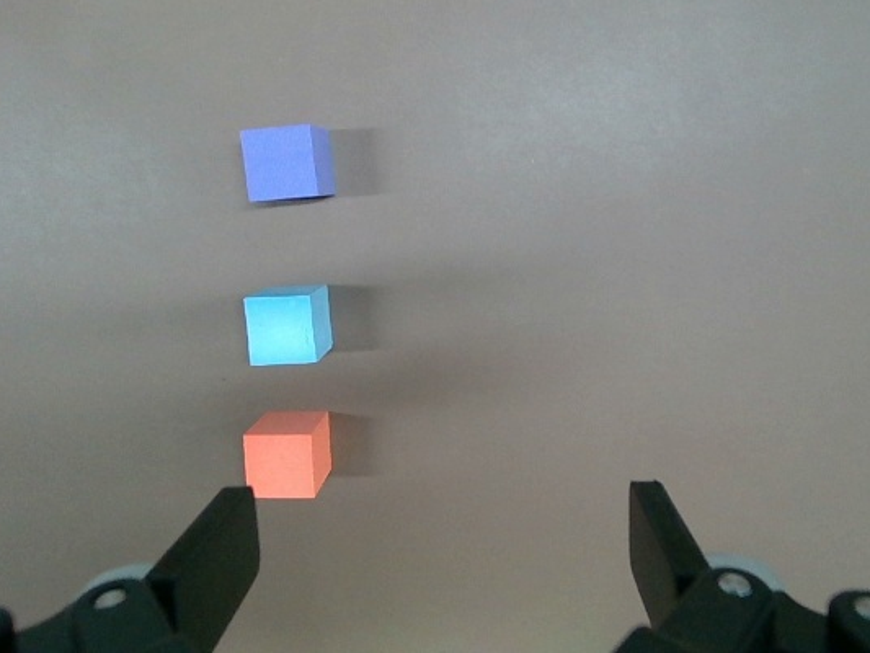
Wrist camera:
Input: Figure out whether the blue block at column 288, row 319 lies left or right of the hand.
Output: Left.
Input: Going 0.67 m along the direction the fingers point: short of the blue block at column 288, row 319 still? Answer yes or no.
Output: No
